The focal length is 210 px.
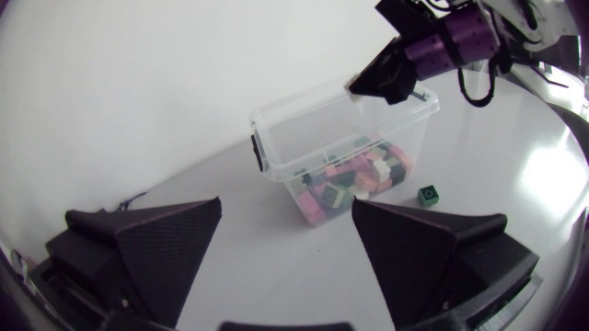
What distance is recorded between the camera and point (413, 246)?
5.4cm

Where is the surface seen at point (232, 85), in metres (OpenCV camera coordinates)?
(-0.154, -0.187, 0.567)

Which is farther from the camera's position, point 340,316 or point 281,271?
point 281,271

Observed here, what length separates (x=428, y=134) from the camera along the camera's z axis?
0.432 m

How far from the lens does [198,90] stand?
0.536 metres

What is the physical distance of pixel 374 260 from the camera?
7.9cm

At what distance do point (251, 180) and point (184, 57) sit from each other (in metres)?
0.376

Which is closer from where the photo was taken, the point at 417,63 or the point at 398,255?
the point at 398,255

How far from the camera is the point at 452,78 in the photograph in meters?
0.601

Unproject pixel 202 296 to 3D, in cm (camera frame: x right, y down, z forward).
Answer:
(-15.0, 26.6, 28.8)

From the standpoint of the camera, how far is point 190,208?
0.243 ft

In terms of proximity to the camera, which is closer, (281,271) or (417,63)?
(417,63)

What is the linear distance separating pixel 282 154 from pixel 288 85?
30.0 centimetres

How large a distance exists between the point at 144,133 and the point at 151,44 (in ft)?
0.869

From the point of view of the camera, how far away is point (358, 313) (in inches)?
8.34

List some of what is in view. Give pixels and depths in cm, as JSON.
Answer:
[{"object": "dark clip", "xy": [258, 153], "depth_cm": 29.1}]

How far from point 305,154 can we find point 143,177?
0.555 meters

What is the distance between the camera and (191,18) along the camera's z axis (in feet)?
1.406
